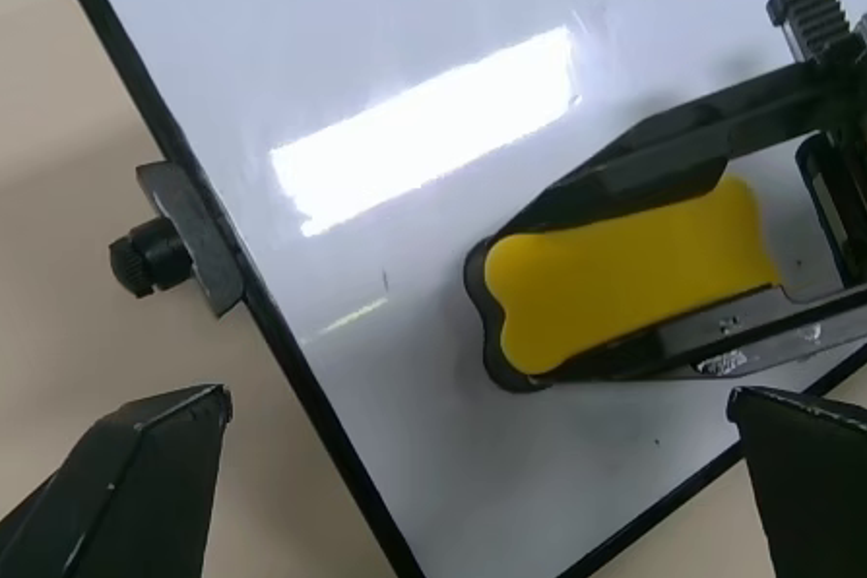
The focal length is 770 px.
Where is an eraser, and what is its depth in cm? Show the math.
Pixel: (633, 276)
Opposite edges: (484, 321), (764, 248)
Size in pixels = √((764 − 484)² + (321 − 248)²) = 289 px
Physical size ≈ 5.8 cm
Distance = focal length × physical size / size in pixels = 770 × 5.8 / 289 = 15.5 cm
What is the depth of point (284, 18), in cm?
14.7
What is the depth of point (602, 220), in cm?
15.1
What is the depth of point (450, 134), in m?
0.160
